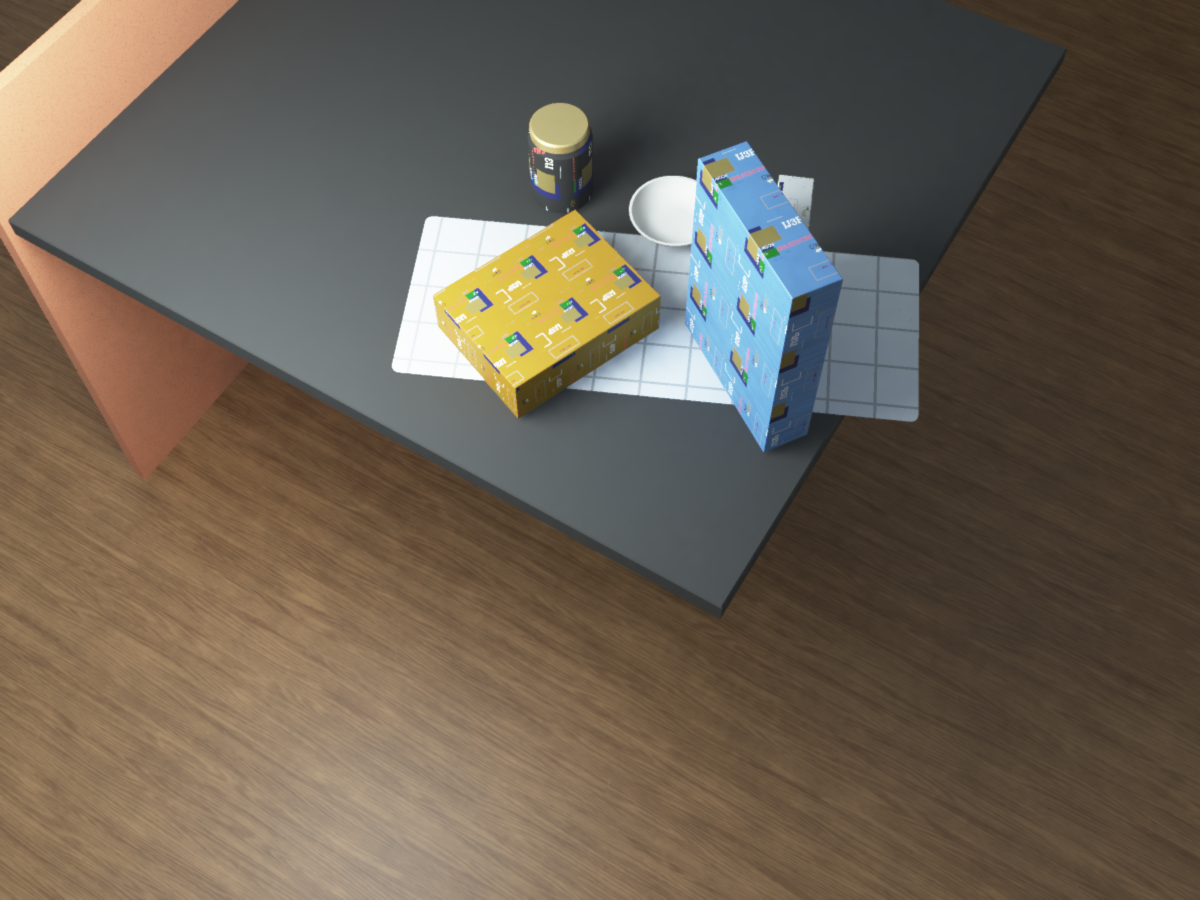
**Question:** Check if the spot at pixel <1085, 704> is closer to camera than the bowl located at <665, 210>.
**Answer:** No

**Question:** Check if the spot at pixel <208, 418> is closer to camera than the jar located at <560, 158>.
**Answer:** No

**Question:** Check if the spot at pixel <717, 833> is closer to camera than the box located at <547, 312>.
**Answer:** No

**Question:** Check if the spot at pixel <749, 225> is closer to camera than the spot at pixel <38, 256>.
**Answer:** Yes

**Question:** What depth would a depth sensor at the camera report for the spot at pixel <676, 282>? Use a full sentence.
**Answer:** Looking through the camera, the spot at pixel <676, 282> is about 5.7 feet away.

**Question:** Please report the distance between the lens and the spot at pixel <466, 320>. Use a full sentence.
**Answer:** In this image, the depth of the spot at pixel <466, 320> is roughly 5.4 feet.

